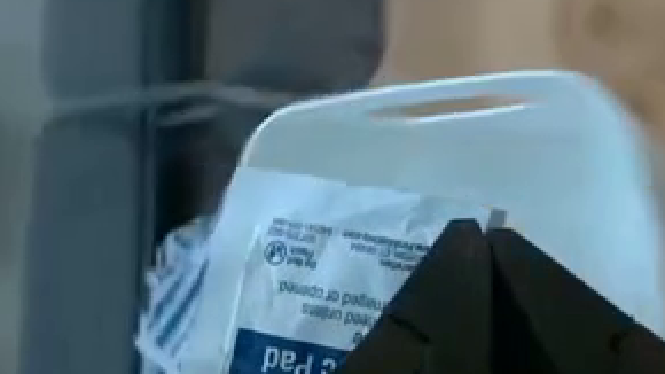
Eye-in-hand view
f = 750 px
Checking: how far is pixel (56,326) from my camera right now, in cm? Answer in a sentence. Seen from the camera, pixel (56,326) lies at a depth of 35.2cm.
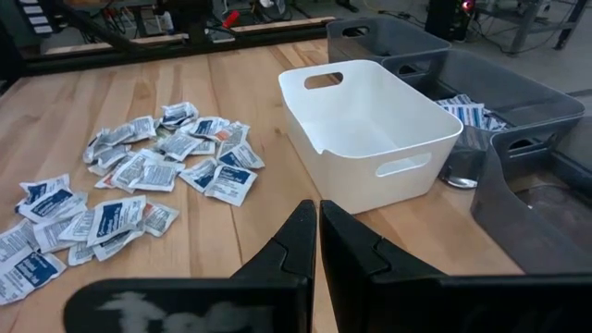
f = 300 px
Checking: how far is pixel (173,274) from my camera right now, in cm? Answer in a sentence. Seen from the camera, pixel (173,274) lies at a depth of 25.8cm.
